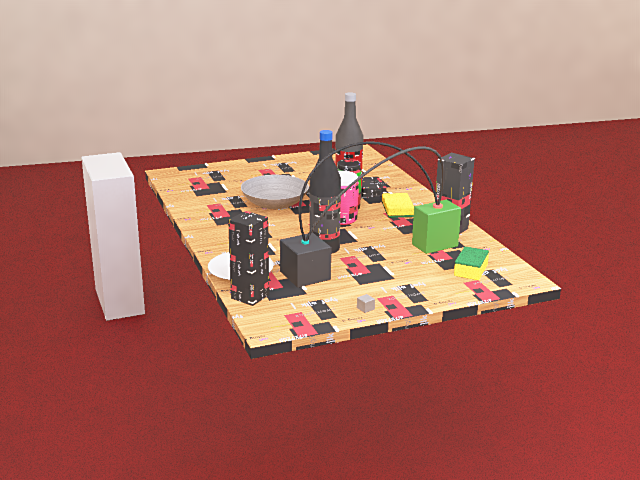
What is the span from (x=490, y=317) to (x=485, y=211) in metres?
1.119

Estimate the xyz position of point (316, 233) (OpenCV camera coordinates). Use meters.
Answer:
(-0.009, -0.016, 2.166)

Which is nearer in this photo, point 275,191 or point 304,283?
point 304,283

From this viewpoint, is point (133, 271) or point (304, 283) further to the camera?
point (133, 271)

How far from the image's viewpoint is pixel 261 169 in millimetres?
2723

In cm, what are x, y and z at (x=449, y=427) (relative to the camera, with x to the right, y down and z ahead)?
(42.8, 61.9, 294.3)

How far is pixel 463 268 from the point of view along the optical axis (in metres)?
2.066

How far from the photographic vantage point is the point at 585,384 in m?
3.180

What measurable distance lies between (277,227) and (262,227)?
429mm

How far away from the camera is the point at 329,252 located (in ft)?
6.647

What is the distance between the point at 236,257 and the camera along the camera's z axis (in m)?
1.917

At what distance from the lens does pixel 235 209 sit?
243.5 centimetres

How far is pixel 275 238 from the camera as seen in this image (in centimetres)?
226.5

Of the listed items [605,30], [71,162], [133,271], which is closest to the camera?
[133,271]

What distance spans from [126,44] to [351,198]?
3144 millimetres

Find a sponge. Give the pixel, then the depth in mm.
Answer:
(397, 205), 2401 mm

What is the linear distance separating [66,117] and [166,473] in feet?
9.740

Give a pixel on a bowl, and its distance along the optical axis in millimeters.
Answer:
[274, 191], 2528 millimeters

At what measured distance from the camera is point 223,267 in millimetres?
2104
